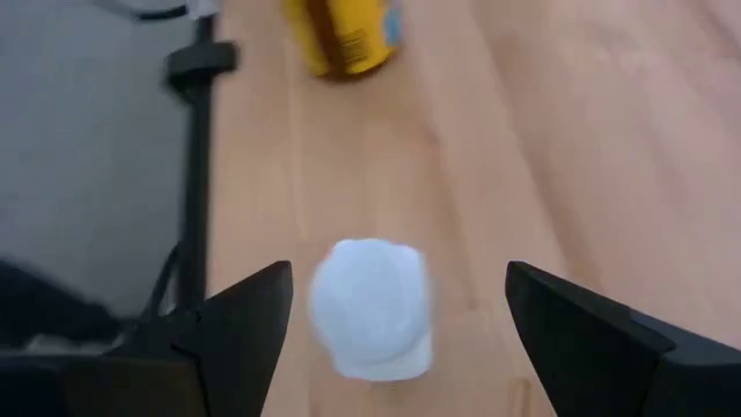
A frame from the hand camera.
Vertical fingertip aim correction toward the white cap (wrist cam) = down
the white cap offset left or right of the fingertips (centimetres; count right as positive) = -0.9
